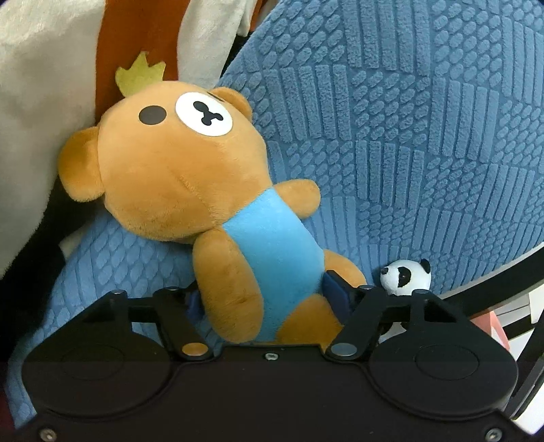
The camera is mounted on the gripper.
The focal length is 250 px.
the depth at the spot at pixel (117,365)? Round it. That's 0.05m.
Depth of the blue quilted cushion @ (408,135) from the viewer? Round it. 0.18m or so.
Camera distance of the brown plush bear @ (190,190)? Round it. Estimated at 0.12m.
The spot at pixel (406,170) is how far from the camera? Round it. Roughly 0.20m.
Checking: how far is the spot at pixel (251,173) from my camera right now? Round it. Its depth is about 0.14m.
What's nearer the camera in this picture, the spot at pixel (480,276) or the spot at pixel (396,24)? The closer one is the spot at pixel (396,24).
